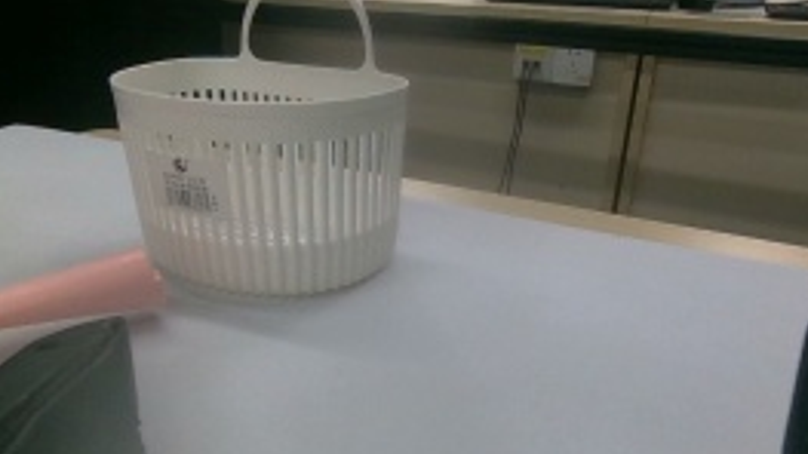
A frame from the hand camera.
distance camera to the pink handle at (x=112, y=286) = 12 in
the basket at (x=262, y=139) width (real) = 6 in
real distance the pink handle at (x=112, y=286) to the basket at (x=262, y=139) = 4 in
